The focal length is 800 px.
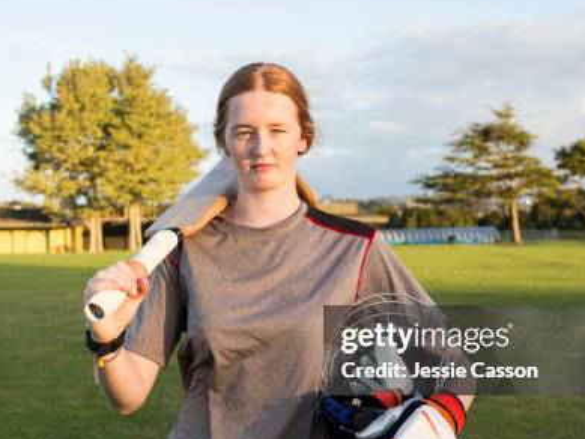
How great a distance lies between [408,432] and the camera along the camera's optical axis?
6.71 ft

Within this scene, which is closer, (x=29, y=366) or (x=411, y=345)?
(x=411, y=345)

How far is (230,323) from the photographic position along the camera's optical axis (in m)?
2.33

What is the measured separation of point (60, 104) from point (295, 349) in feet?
242

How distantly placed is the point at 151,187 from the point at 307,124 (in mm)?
71327

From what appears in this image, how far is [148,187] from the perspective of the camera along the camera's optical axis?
72.5 metres

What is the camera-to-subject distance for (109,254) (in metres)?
60.6

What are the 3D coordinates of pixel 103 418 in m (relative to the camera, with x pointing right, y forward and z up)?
(-1.93, 8.04, -2.03)

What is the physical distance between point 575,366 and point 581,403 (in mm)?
1944

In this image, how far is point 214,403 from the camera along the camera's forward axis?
236 cm

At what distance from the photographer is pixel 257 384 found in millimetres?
2327

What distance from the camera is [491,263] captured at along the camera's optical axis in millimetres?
37300

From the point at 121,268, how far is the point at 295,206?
653mm

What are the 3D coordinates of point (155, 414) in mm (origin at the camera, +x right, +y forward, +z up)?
(-1443, 8357, -2055)

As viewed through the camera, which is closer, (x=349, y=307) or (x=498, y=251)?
(x=349, y=307)

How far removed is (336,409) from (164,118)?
75.4 meters

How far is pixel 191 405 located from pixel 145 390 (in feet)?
0.64

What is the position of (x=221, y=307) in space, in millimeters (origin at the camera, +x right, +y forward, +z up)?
(-209, 2366, -260)

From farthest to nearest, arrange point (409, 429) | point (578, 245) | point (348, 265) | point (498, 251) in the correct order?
point (578, 245) > point (498, 251) > point (348, 265) > point (409, 429)

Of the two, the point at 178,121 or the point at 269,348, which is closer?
the point at 269,348

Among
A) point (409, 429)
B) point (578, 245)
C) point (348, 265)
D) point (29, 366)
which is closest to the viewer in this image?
point (409, 429)

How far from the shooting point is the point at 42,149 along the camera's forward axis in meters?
71.1

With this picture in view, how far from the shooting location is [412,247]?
71664 mm
